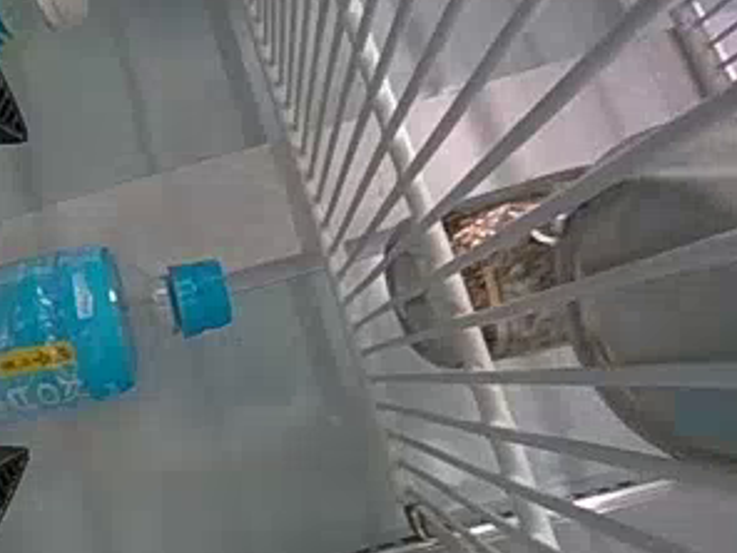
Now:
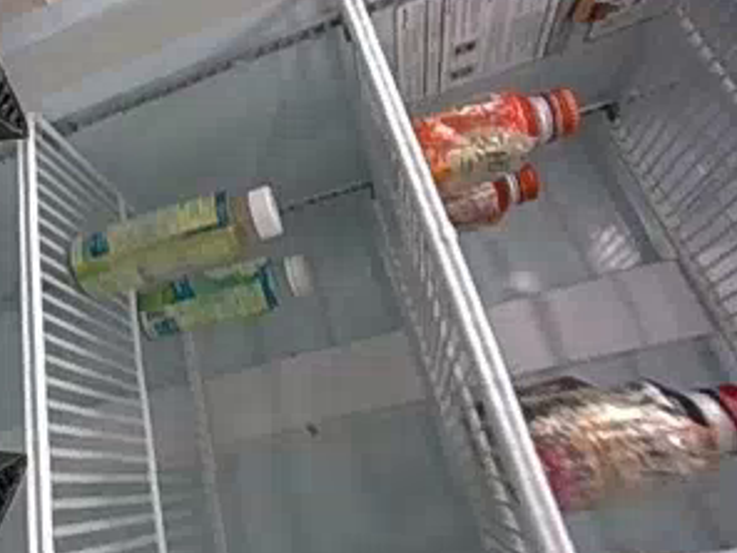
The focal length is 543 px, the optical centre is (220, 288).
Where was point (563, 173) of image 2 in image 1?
out of view
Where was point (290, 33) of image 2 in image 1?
out of view
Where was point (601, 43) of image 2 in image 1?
out of view
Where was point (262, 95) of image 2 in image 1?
out of view
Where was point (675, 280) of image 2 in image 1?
[669, 62]
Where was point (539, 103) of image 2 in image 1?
out of view
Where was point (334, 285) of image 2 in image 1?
[157, 77]
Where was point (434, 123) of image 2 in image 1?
out of view
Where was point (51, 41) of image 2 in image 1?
out of view
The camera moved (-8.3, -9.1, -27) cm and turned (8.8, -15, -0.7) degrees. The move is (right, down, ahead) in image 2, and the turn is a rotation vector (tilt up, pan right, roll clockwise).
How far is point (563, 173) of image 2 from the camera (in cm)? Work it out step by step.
In image 1: out of view, so can't triangulate
Depth ≈ 65.6 cm
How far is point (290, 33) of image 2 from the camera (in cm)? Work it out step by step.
In image 1: out of view, so can't triangulate
Depth ≈ 45.2 cm
